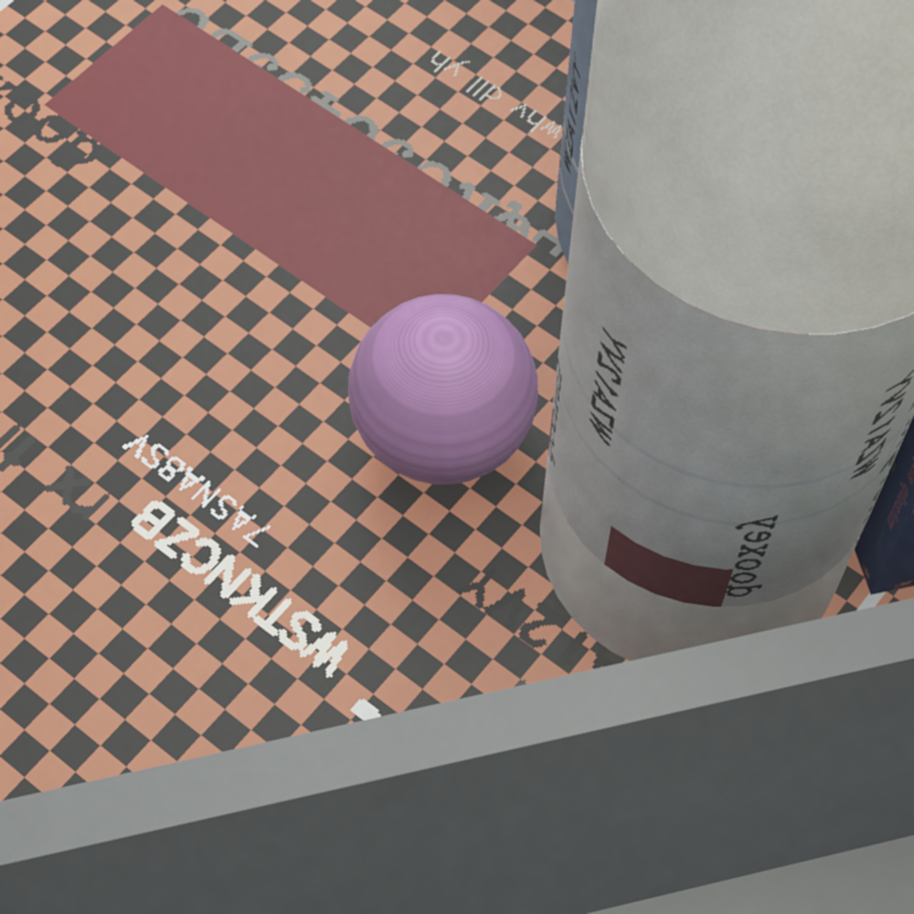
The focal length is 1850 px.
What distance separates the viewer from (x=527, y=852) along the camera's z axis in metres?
0.364

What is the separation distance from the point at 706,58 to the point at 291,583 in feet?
0.704

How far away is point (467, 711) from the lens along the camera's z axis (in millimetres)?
314

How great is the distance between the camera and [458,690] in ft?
1.457

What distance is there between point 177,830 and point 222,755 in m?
0.014

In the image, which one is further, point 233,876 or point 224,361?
point 224,361

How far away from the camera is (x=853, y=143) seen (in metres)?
0.279

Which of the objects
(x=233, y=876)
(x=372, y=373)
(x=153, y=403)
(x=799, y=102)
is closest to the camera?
(x=799, y=102)

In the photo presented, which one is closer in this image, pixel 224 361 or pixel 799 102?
pixel 799 102

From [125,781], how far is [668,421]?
12.2cm

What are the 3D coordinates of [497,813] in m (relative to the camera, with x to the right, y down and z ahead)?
(0.007, 0.065, 0.338)

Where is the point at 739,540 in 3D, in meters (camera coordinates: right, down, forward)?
(0.059, 0.017, 0.384)

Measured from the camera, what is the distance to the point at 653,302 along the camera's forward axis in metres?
0.325

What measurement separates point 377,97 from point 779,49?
0.275 metres

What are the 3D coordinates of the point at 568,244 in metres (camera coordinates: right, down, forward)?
(0.030, -0.057, 0.493)

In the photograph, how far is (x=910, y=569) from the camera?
449mm

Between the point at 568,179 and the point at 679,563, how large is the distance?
0.408ft

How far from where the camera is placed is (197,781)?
0.307m

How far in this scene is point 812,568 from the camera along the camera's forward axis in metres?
0.406

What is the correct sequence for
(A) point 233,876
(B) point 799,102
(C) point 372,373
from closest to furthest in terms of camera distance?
(B) point 799,102, (A) point 233,876, (C) point 372,373

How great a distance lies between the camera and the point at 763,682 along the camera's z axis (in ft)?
1.040

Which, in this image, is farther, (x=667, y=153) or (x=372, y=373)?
(x=372, y=373)

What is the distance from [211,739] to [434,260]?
0.487ft
